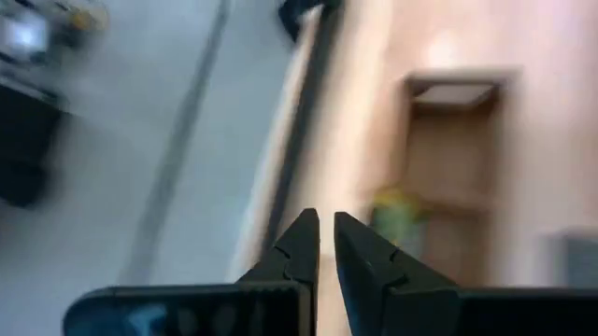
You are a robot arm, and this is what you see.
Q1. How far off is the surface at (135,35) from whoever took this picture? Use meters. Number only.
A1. 2.031

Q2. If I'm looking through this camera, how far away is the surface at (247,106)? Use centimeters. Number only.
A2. 149.3

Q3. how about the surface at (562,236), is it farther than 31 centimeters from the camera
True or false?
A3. False.

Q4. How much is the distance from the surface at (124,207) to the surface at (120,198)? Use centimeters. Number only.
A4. 7.4

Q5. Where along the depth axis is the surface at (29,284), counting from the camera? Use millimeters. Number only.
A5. 1754

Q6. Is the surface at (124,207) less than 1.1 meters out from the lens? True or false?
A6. False.

